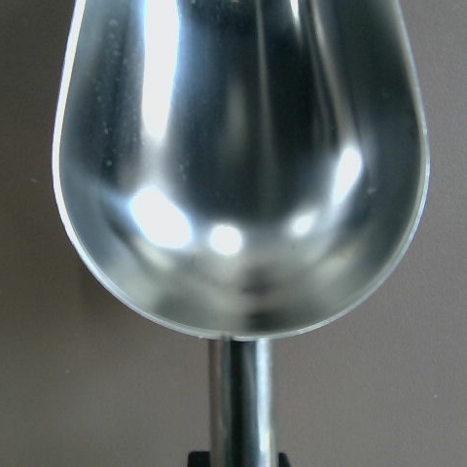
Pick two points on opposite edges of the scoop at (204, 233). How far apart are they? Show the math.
Actual size ~ 10.9 cm
Edge pixels: (68, 233), (413, 233)
Size in the image = 413 - 68 = 345 px
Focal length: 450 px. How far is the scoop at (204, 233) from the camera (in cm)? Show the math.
Distance from the camera = focal length * actual size / size in the image = 450 * 10.9 / 345 = 14.2 cm
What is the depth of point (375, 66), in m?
0.146
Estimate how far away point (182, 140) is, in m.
0.143
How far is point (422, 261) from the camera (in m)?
0.170
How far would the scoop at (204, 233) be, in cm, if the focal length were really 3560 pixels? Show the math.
Distance from the camera = focal length * actual size / size in the image = 3560 * 10.9 / 345 = 112.5 cm
